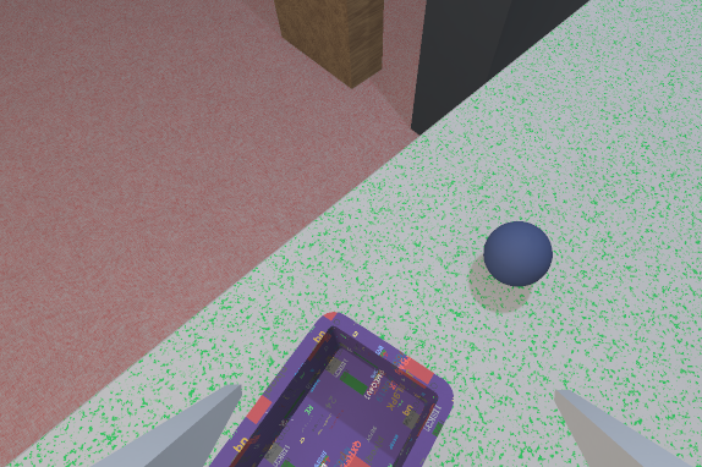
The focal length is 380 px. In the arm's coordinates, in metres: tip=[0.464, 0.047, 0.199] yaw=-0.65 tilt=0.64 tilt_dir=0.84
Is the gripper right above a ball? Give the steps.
Ball: at (517, 253)
Spot straight below the gripper: (385, 413)
Gap right in the image ~ 0.077 m
Gap up in the image ~ 0.089 m
Image right, in the arm's axes = (cos(yaw), sin(yaw)) = (cos(-0.65), sin(-0.65)) = (0.796, -0.605)
Image up, in the arm's axes = (-sin(yaw), cos(yaw)) = (0.605, 0.796)
Move = gap right * image right + gap up * image up = 0.077 * (0.796, -0.605) + 0.089 * (0.605, 0.796) = (0.115, 0.024) m
Goal = tip + move = (0.464, 0.047) + (0.115, 0.024) = (0.579, 0.071) m
Length of the move = sqrt(0.115**2 + 0.024**2) = 0.117 m
Lined up (within 0.02 m)? 0.117 >= 0.02, so no
